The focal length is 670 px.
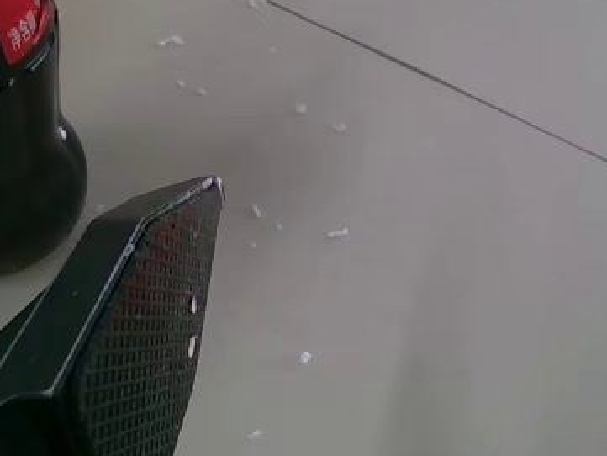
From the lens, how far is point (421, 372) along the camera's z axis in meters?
0.21

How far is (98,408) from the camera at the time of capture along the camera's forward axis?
0.212 feet

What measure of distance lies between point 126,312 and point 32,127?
0.373 feet

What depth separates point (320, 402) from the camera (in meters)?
0.20

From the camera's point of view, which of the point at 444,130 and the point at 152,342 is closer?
the point at 152,342

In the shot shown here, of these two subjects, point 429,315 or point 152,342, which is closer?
point 152,342

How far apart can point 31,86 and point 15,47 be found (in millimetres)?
13

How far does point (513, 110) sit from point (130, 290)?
254 millimetres

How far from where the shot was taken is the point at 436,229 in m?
0.24

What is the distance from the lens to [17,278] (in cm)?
20.8

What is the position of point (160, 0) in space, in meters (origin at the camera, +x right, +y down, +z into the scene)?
(-0.062, -0.099, 0.287)

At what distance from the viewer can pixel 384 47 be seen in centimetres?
29.8

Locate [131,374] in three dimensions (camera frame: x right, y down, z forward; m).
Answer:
(-0.017, 0.015, 0.071)

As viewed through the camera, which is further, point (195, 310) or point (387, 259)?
point (387, 259)

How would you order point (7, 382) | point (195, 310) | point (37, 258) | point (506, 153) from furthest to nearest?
point (506, 153) > point (37, 258) > point (195, 310) > point (7, 382)

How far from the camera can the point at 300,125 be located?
0.860 feet

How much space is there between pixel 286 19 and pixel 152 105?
0.265ft

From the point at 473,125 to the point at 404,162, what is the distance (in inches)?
1.68

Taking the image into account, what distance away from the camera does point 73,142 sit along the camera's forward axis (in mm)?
207

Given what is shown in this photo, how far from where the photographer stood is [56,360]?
2.42 inches

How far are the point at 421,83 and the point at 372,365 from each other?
13.6 centimetres

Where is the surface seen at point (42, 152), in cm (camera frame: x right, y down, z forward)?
(-6.9, -2.1, 18.2)

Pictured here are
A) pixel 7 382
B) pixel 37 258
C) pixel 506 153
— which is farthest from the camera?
pixel 506 153
